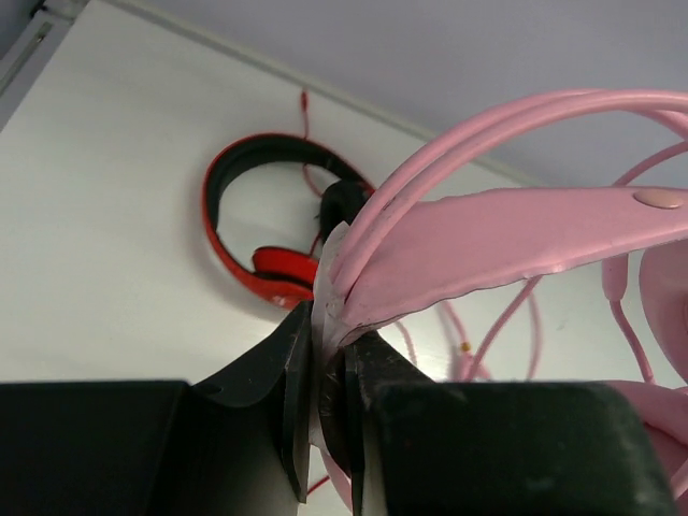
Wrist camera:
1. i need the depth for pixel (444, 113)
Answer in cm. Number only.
51.8
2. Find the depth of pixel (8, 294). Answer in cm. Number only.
34.3
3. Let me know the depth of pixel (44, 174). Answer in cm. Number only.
37.9
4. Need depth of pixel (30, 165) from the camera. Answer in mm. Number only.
378
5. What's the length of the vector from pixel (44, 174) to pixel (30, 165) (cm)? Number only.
1.5
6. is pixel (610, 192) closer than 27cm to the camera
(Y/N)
Y
